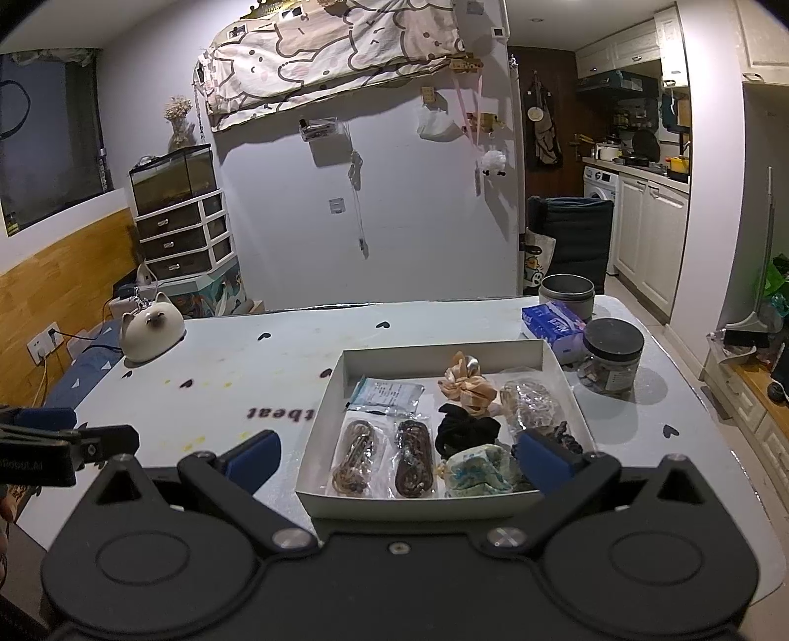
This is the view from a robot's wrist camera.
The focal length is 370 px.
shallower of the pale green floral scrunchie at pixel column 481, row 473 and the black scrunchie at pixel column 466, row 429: the pale green floral scrunchie
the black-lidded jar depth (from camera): 45 cm
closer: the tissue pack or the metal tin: the tissue pack
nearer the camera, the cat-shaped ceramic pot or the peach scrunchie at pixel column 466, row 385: the peach scrunchie
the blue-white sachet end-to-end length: 10 cm
